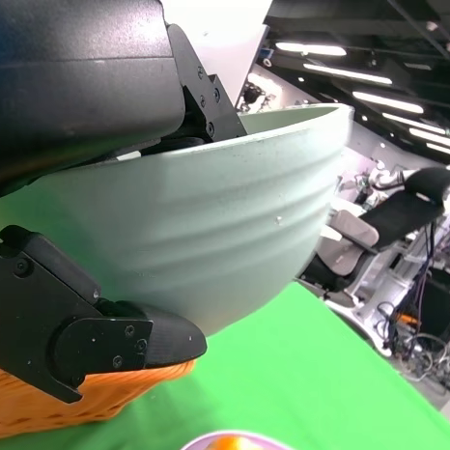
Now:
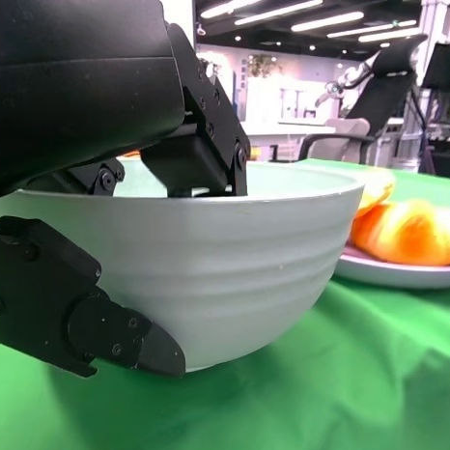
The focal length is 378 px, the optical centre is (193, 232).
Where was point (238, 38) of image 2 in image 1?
[301, 79]
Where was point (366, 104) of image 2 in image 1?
[385, 214]
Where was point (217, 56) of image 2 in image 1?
[275, 87]
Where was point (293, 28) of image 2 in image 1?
[354, 93]
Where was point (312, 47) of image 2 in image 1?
[364, 118]
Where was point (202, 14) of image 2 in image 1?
[277, 44]
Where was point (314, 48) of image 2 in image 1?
[366, 119]
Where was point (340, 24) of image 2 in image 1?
[398, 109]
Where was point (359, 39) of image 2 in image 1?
[410, 130]
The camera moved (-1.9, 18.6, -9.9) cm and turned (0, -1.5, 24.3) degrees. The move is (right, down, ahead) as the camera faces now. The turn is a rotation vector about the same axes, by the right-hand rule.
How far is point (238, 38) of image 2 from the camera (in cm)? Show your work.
Same point in image 1: (301, 79)
Lens distortion: small
With the camera's turn undone = (301, 79) rotated by (0, 1.5, -24.3) degrees = (238, 45)
Shift in y = 45 - 38 = 7 px, too small to triangulate
Estimated depth: about 592.2 cm
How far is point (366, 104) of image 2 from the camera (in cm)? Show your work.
Same point in image 1: (385, 214)
Lens distortion: small
With the camera's turn undone = (385, 214) rotated by (0, 1.5, -24.3) degrees = (372, 133)
Shift in y = 133 - 104 = 29 px
Pixels from centre = 133 - 232 = -99 px
Depth = (focal length * move down - pixels from centre * move ahead) / shift = (378 * 18.6 - (-99) * (-9.9)) / 29 = (7030.8 - 980.1) / 29 = 6050.7 / 29 = 208.6 cm
